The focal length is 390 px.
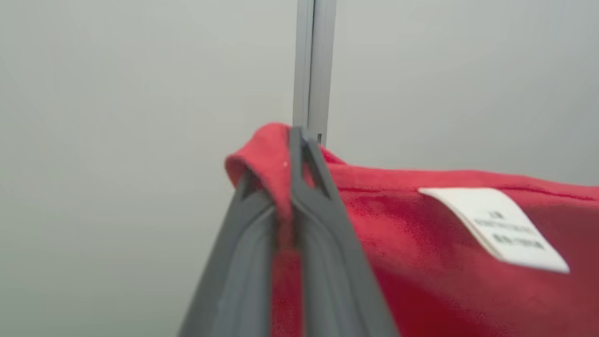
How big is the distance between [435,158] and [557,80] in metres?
0.362

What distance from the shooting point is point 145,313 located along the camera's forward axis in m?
0.726

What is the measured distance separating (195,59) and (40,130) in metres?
0.248

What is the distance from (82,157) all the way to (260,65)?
31.1 centimetres

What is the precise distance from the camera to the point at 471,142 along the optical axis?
851 mm

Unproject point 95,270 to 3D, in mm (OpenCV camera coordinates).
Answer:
(-336, 167, 666)

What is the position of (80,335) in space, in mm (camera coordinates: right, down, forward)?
(-375, 284, 699)

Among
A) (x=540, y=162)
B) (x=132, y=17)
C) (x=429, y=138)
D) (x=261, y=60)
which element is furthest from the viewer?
(x=540, y=162)

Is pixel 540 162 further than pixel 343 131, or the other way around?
pixel 540 162

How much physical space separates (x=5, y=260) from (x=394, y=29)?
0.753m

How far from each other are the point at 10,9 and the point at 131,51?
16.2 cm

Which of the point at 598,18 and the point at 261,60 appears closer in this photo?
the point at 261,60

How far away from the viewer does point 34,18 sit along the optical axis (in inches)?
19.88

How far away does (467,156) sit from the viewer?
2.818 feet

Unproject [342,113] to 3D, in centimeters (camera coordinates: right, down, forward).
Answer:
(8.2, -10.4, 72.5)

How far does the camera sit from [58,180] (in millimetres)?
593

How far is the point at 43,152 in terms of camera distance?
0.571 metres

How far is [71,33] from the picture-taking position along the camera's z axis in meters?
0.527

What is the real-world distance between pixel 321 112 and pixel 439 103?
0.260m

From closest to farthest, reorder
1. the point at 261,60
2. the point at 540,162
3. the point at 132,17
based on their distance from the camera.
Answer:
the point at 132,17 < the point at 261,60 < the point at 540,162

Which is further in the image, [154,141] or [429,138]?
[429,138]

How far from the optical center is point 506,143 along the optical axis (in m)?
0.886

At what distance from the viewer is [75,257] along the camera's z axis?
0.646m
